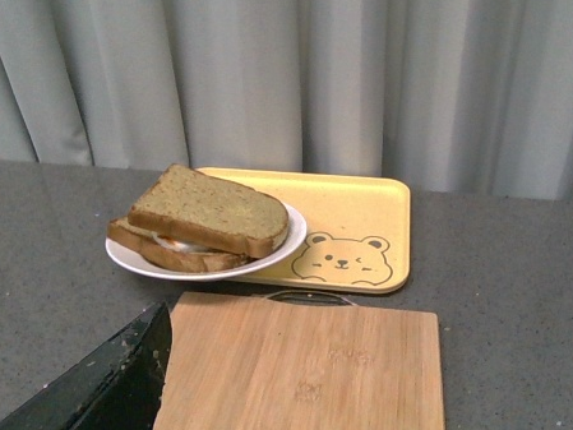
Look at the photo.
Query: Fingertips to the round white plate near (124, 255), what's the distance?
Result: 0.435 m
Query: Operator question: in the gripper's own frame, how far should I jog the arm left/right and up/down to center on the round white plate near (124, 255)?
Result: 0.203 m to the left, then 0.218 m down
